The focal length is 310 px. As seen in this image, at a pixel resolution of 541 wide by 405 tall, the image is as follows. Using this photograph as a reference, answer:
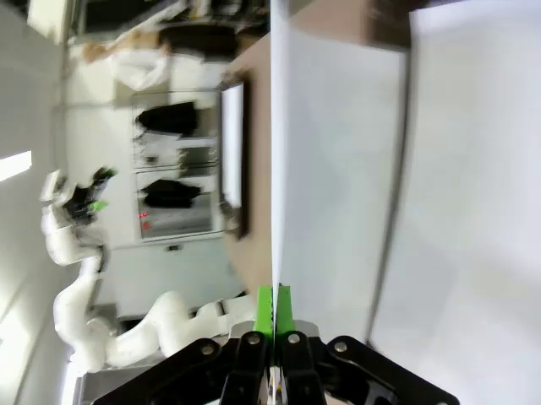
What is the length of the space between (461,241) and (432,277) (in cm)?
4.7

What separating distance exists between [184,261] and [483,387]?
4.027 metres

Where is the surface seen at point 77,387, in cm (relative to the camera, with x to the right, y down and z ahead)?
(-214.4, 202.4, 266.0)

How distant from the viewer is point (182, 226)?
3.785 meters

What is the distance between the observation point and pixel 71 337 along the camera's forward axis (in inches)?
30.35

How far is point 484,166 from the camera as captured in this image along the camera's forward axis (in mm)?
164

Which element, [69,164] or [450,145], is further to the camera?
[69,164]

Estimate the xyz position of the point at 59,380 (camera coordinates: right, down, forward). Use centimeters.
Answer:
(-234.0, 193.9, 257.8)

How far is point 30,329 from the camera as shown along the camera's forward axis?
231.5cm

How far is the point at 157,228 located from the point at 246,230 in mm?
3250

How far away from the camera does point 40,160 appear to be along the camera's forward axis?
2806 millimetres

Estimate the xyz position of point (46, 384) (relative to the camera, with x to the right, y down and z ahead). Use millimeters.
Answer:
(-2309, 1830, 2284)

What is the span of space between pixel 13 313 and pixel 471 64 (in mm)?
3299

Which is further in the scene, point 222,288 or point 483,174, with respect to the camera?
point 222,288

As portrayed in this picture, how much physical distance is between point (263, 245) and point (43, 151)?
345.8 cm

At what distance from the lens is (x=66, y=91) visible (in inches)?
119.12

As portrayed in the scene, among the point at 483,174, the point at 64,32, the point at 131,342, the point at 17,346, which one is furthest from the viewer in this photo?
the point at 64,32

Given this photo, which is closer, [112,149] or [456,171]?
[456,171]

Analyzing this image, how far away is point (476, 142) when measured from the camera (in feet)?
0.556

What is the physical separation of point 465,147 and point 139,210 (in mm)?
3832

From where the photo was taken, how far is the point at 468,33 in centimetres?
14.8

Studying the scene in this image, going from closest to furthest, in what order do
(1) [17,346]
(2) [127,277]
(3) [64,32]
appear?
(1) [17,346]
(3) [64,32]
(2) [127,277]

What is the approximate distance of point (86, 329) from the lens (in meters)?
0.811
